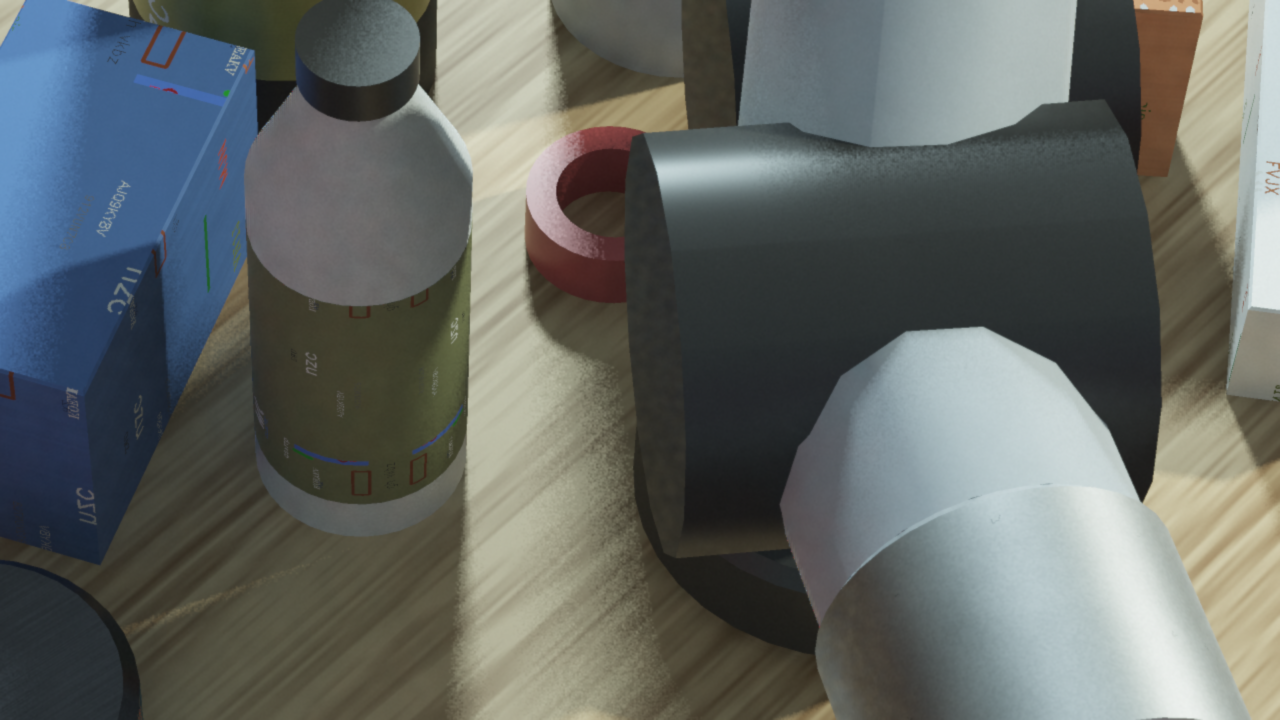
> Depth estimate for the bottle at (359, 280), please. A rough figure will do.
42 inches
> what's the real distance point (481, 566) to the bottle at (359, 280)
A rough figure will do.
5 inches
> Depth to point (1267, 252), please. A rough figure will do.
46 inches
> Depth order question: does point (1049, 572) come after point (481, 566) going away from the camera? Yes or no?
No
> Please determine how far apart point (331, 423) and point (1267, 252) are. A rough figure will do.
10 inches
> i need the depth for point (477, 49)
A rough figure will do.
49 inches
